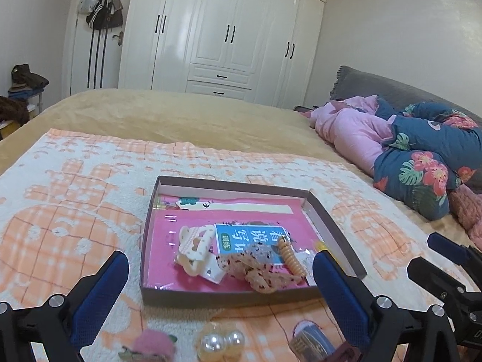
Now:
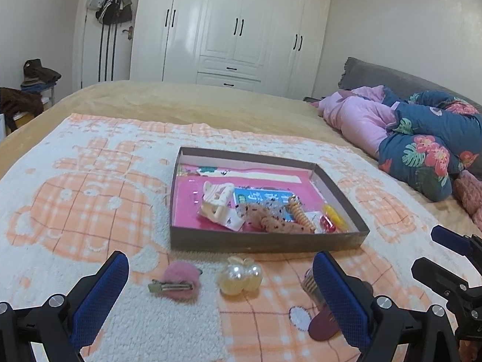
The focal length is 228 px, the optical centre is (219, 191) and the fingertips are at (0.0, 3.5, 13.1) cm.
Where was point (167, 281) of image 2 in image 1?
[137, 351]
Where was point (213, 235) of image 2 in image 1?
[189, 295]
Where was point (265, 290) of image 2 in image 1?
[248, 353]
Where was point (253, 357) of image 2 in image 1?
out of view
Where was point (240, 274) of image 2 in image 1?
[218, 345]
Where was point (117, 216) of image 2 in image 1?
[86, 263]
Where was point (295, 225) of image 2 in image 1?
[283, 274]
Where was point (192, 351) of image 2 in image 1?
out of view
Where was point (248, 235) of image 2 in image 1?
[230, 294]
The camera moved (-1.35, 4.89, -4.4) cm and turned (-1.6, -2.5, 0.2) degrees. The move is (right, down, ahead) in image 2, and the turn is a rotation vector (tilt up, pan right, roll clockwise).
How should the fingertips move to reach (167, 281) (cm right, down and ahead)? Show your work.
Same point in image 1: (137, 351)
Lens distortion: too large to triangulate
Estimated depth ~ 20.4 cm
Right of the camera ~ -5.0 cm
Down from the camera ~ 8.7 cm
Offset = (right, down, depth) - fingertips = (-5.0, 8.7, 20.4) - (0.0, 3.5, 13.1) = (-5.0, 5.2, 7.3) cm
If I closed now, would that point be between the fingertips? no
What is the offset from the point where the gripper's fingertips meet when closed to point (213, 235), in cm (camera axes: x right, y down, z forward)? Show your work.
Same point in image 1: (189, 295)
Lens distortion: too large to triangulate
Estimated depth ~ 26.0 cm
Right of the camera = (x - centre x) * depth / focal length = (213 - 219) * 26.0 / 228 = -0.7 cm
Down from the camera = (y - centre y) * depth / focal length = (235 - 191) * 26.0 / 228 = 5.0 cm
Offset = (right, down, depth) - fingertips = (-0.7, 5.0, 26.0) - (0.0, 3.5, 13.1) = (-0.7, 1.5, 12.9) cm
If I closed now, would that point be between the fingertips? no
